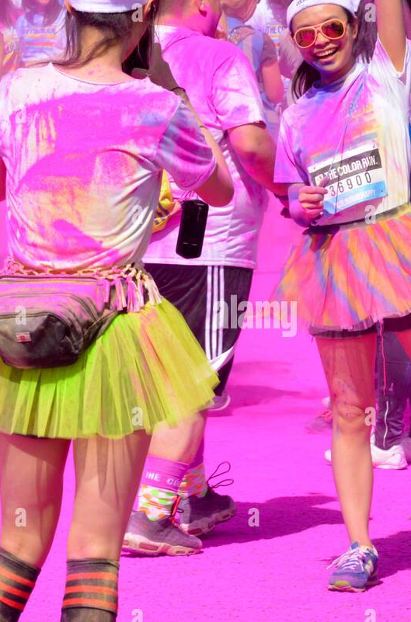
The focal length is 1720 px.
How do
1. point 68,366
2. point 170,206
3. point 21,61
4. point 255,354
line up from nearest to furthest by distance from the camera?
point 68,366
point 170,206
point 255,354
point 21,61

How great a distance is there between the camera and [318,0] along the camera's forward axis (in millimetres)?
5572

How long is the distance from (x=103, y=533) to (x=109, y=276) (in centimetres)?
57

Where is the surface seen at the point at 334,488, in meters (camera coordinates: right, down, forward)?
(0.55, 0.76, 7.30)

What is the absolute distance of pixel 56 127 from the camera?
379cm

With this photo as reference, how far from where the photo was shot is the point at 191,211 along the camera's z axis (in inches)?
164

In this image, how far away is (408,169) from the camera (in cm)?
566

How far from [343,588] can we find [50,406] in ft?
6.98

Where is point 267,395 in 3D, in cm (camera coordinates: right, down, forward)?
(34, 47, 947)

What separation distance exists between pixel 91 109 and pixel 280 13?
1053 centimetres

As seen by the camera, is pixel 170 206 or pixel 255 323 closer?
pixel 170 206

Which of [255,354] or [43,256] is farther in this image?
[255,354]

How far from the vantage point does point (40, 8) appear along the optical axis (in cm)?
1543

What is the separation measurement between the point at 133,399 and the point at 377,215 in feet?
6.91

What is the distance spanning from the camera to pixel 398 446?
7.51m

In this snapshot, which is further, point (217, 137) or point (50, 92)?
point (217, 137)

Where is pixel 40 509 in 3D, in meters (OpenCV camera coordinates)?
(-0.37, 0.44, 3.83)

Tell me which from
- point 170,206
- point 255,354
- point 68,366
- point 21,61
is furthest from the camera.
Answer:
point 21,61

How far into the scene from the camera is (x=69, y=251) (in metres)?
3.81

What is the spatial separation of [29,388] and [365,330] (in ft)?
6.71

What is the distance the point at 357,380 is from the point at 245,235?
1.13 m

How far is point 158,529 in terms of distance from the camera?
6127 mm

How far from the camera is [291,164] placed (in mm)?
5754
